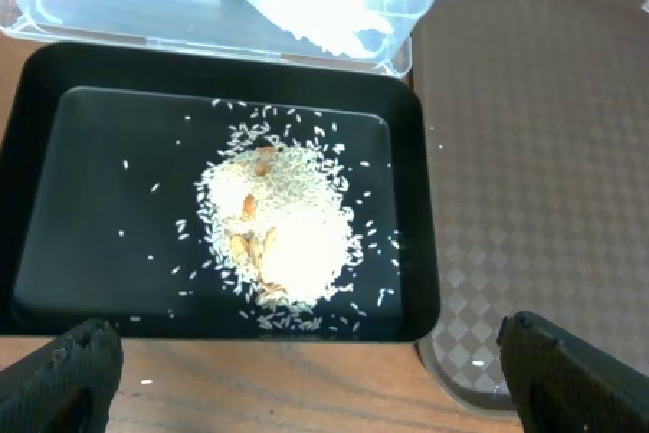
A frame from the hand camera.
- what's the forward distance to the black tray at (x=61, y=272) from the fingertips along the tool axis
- approximately 16.3 cm
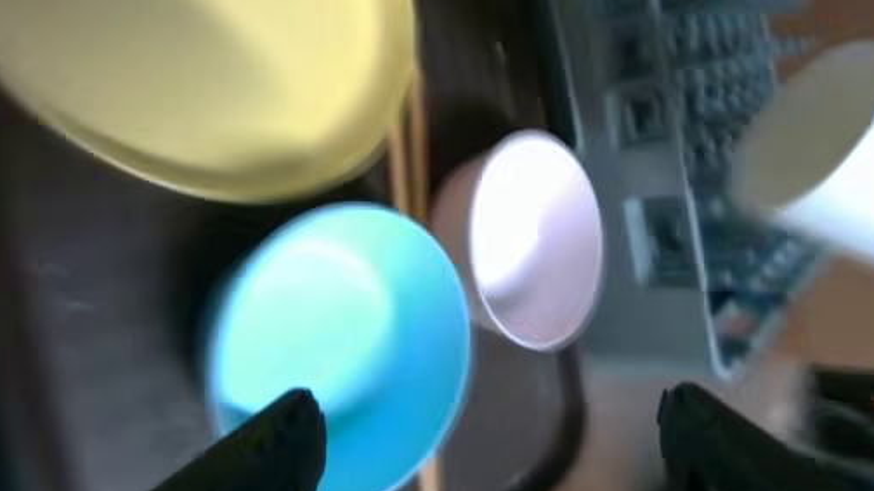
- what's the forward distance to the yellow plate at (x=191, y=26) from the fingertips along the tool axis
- approximately 17.3 cm
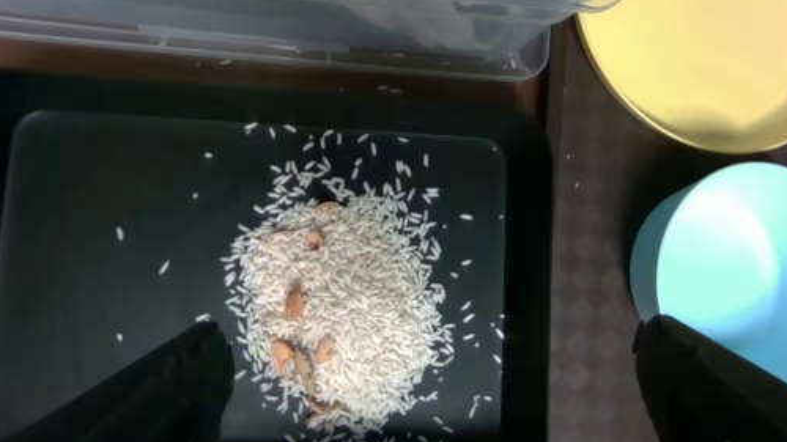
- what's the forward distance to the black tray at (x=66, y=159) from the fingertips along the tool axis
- approximately 15.1 cm
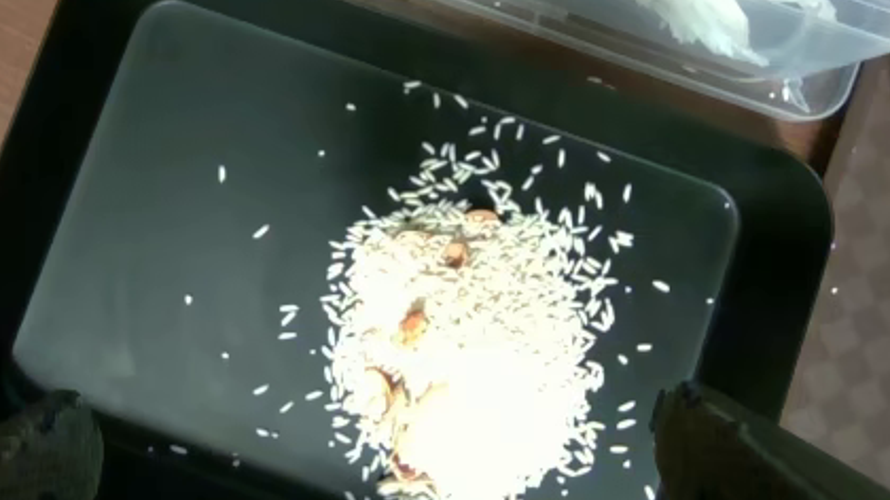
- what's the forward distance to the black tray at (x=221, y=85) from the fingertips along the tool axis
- approximately 18.5 cm
